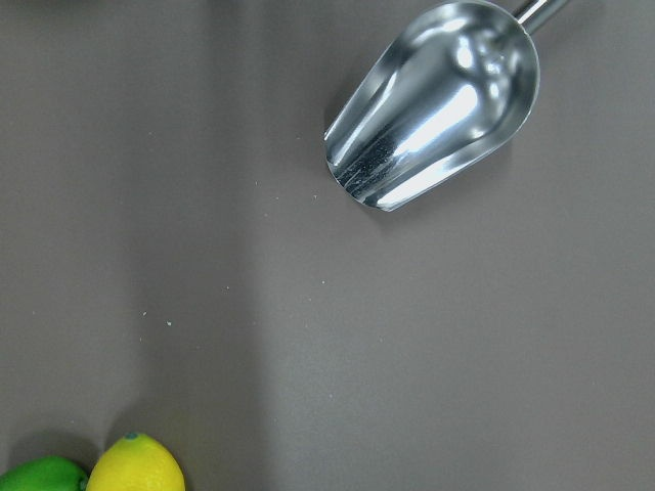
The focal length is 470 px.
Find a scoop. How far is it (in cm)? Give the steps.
Position in the image: (440, 98)
Edge pixels: (397, 37), (503, 143)
Size in pixels = √((503 - 397)² + (143 - 37)²) = 150 px
True size ≈ 9.6 cm
Depth = focal length · true size / size in pixels = 470 · 9.6 / 150 = 30.1 cm
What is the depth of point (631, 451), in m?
0.359
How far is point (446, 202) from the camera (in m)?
0.342
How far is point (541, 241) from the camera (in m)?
0.345
